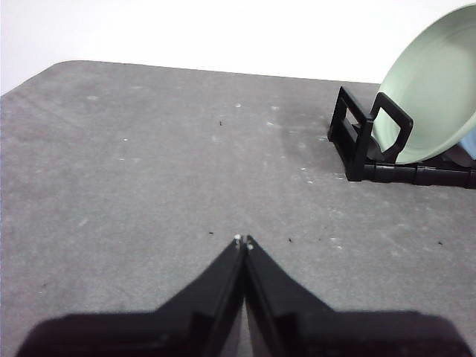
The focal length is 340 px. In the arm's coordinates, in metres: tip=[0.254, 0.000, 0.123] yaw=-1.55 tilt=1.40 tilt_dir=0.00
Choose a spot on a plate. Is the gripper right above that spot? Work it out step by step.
Plate: pixel (430, 81)
Going straight down, the gripper lands: below the image
Error right in the image ≈ 0.244 m
Error up in the image ≈ 0.341 m
Image right, in the arm's axes = (cos(yaw), sin(yaw)) = (cos(-1.55), sin(-1.55)) = (0.021, -1.000)
Image up, in the arm's axes = (-sin(yaw), cos(yaw)) = (1.000, 0.021)
Move = error right × image right + error up × image up = 0.244 × (0.021, -1.000) + 0.341 × (1.000, 0.021) = (0.346, -0.237) m
Target = tip + move = (0.254, 0.000) + (0.346, -0.237) = (0.600, -0.237) m
Length of the move = √(0.346² + (-0.237)²) = 0.419 m
Lined up (within 0.02 m)? 0.419 ≥ 0.02, so no
